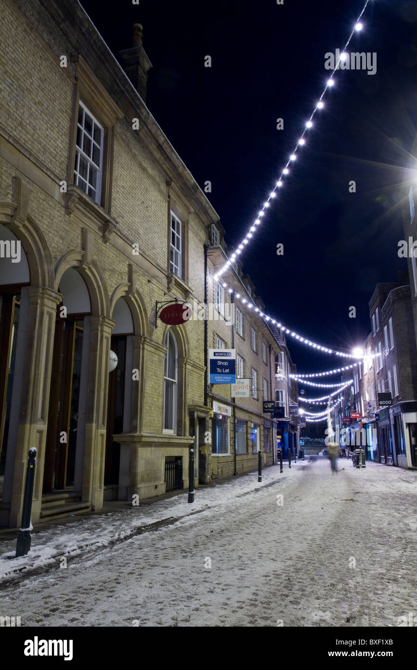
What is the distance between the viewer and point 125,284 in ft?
36.0

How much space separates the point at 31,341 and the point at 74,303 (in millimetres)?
2544

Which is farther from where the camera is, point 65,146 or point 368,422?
point 368,422

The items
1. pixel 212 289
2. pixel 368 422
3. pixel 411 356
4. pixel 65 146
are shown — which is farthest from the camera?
pixel 368 422

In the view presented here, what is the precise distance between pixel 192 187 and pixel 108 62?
605 centimetres

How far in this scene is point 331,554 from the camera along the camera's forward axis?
5.61 metres

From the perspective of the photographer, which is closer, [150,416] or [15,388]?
[15,388]

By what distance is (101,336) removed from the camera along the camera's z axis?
983cm

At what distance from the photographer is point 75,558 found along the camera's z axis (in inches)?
213

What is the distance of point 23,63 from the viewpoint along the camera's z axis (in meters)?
7.85

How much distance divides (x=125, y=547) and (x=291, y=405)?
4656cm

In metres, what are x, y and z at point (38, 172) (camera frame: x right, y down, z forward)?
(-3.05, -2.91, 7.96)

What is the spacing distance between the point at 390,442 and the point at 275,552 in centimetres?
3256

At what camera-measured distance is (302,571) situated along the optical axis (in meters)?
4.82

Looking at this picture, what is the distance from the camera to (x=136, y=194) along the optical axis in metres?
12.0

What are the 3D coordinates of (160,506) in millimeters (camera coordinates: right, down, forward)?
(-1071, 3788, 9812)

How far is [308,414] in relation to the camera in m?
77.4

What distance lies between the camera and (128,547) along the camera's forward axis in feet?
19.8

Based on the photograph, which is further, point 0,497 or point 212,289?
point 212,289

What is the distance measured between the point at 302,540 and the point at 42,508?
4.61 metres

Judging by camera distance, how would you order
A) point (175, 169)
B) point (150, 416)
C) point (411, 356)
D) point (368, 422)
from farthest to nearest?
point (368, 422)
point (411, 356)
point (175, 169)
point (150, 416)

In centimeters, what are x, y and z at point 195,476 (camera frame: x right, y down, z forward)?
(-43, 476, 1489)

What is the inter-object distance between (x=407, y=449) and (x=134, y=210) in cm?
2546
